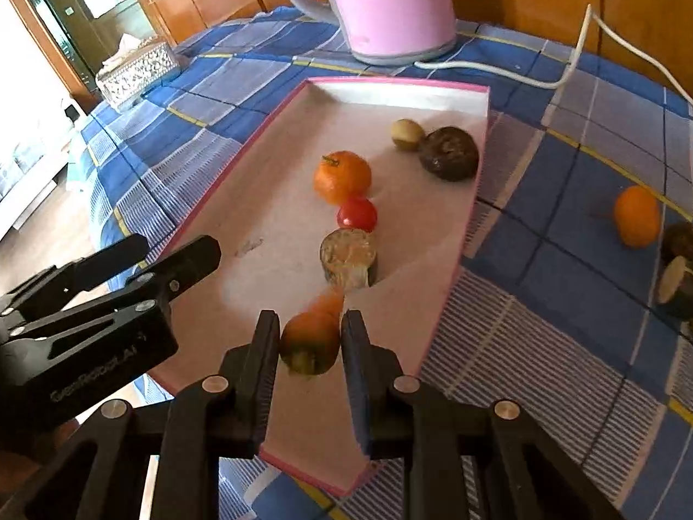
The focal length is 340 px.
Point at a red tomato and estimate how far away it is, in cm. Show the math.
Pixel: (357, 214)
Edges: (337, 209), (377, 216)
Span in the image = sqrt((377 - 337)**2 + (216 - 209)**2) = 41 px
Actual span ~ 2.6 cm
Depth = focal length * actual span / span in the image = 340 * 2.6 / 41 = 21.6 cm
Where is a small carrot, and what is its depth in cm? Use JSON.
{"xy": [310, 337], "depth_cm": 10.9}
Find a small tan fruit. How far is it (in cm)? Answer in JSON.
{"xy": [406, 133], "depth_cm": 24.4}
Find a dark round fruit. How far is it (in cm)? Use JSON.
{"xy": [448, 152], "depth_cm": 21.4}
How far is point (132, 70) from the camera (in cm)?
55.7
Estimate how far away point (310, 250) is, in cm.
22.9
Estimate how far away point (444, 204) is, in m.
0.21
